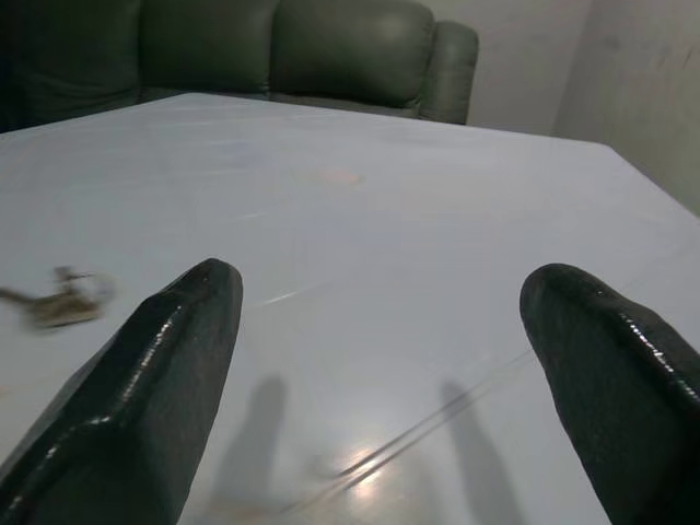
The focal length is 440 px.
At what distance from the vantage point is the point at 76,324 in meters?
0.222

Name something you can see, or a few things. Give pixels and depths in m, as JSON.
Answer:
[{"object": "keys", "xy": [60, 301], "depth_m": 0.235}]

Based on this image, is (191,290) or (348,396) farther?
(348,396)

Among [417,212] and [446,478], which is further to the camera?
[417,212]

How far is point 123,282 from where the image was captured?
0.837 ft

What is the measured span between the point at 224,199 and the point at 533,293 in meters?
0.328

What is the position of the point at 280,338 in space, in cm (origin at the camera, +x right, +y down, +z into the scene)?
(-3.5, 4.2, 22.9)

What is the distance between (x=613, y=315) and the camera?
0.072 m

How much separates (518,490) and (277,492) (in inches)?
3.51

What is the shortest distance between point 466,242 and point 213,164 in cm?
27.6

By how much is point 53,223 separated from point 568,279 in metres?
0.341

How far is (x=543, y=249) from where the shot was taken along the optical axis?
0.359 meters

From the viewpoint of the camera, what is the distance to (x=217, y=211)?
363mm

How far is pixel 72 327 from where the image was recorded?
22.0cm

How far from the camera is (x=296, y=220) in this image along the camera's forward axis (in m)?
0.364

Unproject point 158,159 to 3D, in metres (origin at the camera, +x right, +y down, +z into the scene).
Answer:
(-0.201, -0.104, 0.470)

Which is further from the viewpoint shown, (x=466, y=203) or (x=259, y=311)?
(x=466, y=203)

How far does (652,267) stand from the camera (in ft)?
1.150
